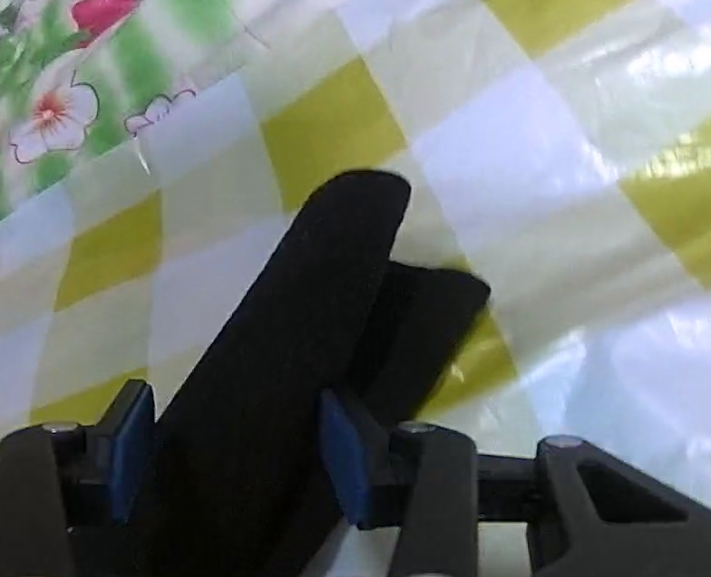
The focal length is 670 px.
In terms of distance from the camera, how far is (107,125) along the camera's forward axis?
0.342 metres

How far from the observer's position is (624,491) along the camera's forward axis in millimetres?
83

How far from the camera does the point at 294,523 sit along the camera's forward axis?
0.465 ft

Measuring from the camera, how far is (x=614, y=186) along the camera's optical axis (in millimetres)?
197

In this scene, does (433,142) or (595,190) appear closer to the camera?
(595,190)

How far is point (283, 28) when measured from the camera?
323 millimetres

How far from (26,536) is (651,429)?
5.59 inches

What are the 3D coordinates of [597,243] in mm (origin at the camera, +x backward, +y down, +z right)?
(-190, -12, 72)

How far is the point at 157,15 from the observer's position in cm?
36.8

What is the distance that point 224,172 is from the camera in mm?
285

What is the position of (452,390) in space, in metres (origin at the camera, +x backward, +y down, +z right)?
(-0.179, 0.027, 0.026)

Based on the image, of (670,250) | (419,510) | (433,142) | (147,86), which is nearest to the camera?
(419,510)

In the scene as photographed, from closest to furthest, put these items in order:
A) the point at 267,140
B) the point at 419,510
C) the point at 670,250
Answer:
1. the point at 419,510
2. the point at 670,250
3. the point at 267,140

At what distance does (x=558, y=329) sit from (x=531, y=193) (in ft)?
0.164

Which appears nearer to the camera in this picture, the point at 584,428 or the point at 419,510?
the point at 419,510

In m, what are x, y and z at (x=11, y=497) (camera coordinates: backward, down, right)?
(-0.070, 0.026, -0.039)

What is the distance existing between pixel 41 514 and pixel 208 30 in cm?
33.7

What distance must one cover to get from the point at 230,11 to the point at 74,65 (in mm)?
107

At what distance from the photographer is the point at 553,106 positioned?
0.729ft

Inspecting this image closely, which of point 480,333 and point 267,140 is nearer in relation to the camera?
point 480,333

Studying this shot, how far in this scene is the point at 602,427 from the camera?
0.526 ft

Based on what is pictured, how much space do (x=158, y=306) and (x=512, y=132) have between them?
14.4 cm

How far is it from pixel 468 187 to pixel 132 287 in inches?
5.39
